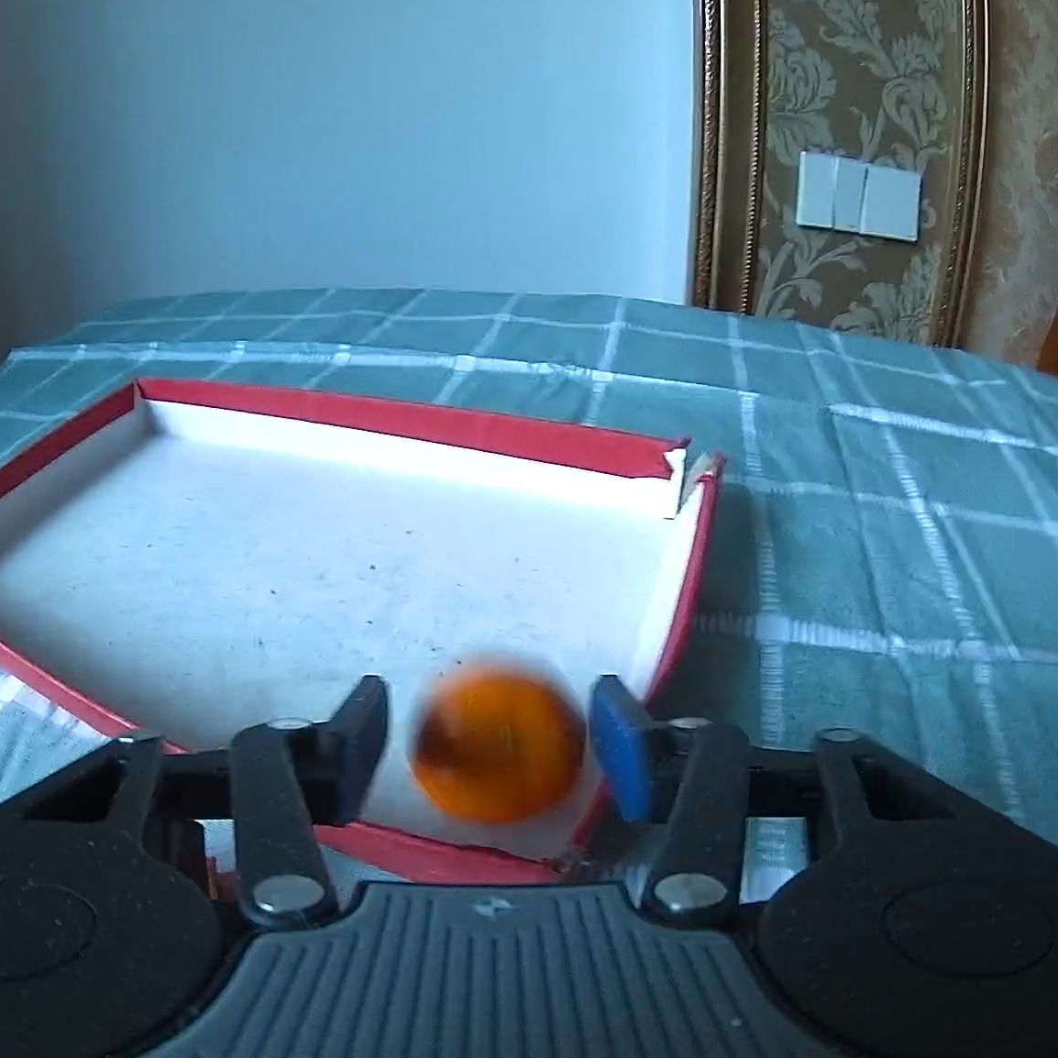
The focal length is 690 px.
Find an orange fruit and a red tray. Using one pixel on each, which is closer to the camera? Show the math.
Orange fruit: at (496, 744), depth ≈ 15.4 cm
Red tray: at (687, 578), depth ≈ 21.5 cm
Compare the depths: 15.4 < 21.5
Answer: orange fruit
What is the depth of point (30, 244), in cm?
74.0
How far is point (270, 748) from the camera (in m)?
0.09
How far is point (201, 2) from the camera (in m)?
0.59
